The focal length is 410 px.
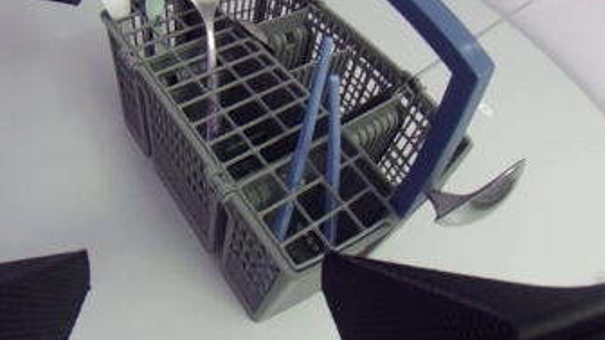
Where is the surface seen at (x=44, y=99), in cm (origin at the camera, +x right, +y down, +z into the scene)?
(-24.3, -6.7, 32.9)

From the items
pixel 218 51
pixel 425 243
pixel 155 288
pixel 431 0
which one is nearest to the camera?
pixel 431 0

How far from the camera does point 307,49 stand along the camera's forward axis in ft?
1.048

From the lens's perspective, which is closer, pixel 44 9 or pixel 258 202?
pixel 258 202

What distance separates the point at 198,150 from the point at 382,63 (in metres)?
0.142

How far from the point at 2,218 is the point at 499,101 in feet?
1.797

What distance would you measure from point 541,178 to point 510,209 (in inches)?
3.12

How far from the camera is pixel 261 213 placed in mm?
185

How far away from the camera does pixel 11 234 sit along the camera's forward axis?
0.254 m

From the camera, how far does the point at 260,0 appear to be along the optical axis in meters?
0.327

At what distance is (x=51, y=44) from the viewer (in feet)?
1.216

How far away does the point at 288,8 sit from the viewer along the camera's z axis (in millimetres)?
312

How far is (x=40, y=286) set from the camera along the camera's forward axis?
0.214 ft

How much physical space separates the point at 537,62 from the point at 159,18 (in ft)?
1.903

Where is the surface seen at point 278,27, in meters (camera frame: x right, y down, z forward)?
(-0.015, -0.105, 0.290)

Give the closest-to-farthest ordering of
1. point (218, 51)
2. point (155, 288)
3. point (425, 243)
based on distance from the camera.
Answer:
point (218, 51) < point (155, 288) < point (425, 243)

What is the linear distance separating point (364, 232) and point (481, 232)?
22.2 cm

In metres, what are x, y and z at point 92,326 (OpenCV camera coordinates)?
(-0.138, 0.110, 0.239)

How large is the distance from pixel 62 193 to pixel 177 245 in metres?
0.105

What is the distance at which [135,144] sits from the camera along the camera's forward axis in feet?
1.070

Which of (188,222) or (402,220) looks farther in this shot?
(188,222)

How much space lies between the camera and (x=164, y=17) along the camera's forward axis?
0.784ft

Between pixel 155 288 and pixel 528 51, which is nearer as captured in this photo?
pixel 155 288
